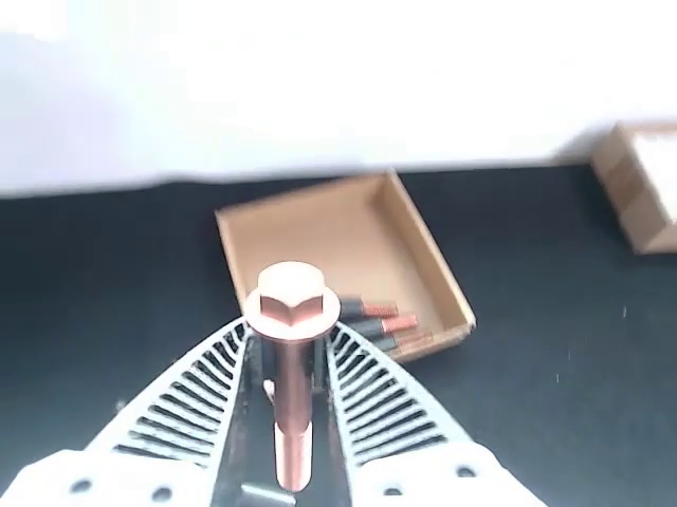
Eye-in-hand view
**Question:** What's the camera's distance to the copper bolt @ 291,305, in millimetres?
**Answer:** ~111 millimetres

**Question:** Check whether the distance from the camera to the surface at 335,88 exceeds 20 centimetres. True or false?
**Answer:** True

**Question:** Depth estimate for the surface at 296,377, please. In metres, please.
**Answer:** ~0.122 metres

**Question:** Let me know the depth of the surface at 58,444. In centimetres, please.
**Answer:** ~32.9 centimetres

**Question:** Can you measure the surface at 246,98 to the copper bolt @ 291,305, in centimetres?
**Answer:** ~29.2 centimetres

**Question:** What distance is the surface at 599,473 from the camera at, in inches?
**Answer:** ~13.0 inches

